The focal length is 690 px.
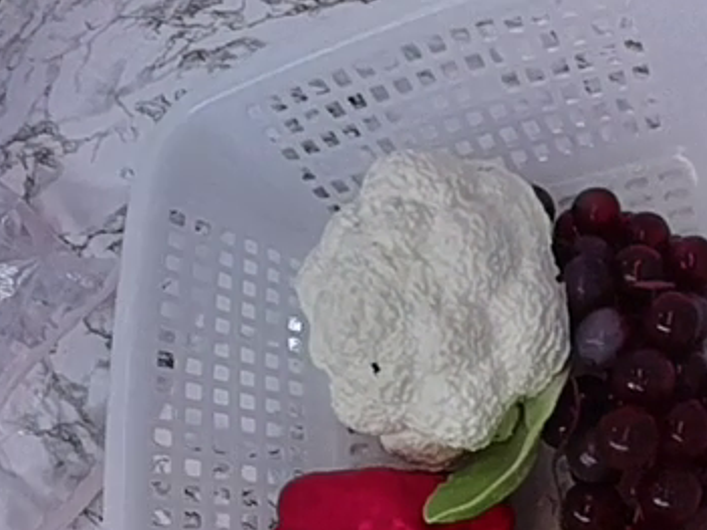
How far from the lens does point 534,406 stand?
0.731 ft

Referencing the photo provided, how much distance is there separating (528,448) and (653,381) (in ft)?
0.146

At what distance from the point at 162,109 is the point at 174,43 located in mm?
63

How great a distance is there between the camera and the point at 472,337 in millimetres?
211

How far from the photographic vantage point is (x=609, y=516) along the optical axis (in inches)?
8.09

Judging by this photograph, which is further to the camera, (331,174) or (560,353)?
(331,174)

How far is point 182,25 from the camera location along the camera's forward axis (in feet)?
1.652

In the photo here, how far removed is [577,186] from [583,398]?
0.386ft

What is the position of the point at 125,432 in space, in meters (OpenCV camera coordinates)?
(-0.084, 0.062, 0.243)

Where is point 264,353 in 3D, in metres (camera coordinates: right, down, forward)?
(-0.039, 0.039, 0.306)

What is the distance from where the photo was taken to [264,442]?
291 millimetres

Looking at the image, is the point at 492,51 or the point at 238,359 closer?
the point at 492,51

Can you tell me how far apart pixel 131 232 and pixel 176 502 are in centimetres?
11.0

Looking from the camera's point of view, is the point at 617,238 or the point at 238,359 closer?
the point at 617,238

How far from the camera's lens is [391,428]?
237mm

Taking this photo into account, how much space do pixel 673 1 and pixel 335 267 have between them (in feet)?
0.505

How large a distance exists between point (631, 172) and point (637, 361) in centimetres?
11.9

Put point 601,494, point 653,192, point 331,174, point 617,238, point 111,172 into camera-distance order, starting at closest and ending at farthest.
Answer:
point 601,494 < point 617,238 < point 653,192 < point 331,174 < point 111,172

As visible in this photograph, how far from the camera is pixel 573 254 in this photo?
0.799 feet

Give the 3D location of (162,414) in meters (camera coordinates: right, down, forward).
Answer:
(-0.074, 0.058, 0.259)

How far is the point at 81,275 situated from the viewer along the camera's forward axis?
0.454 metres

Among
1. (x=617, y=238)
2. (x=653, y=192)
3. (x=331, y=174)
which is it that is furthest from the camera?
(x=331, y=174)

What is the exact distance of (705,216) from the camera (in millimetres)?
269
